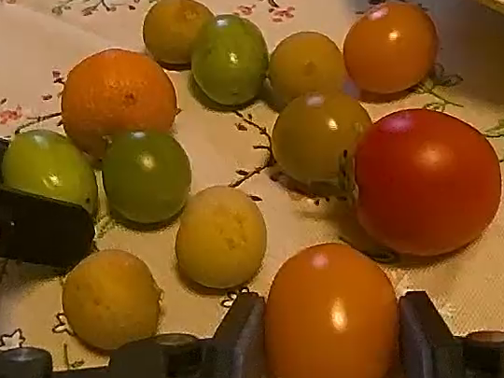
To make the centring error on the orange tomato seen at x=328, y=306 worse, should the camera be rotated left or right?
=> left
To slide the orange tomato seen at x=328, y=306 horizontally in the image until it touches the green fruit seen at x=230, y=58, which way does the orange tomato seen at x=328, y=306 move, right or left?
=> left
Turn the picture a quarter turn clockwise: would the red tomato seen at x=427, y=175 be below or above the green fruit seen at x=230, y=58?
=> below
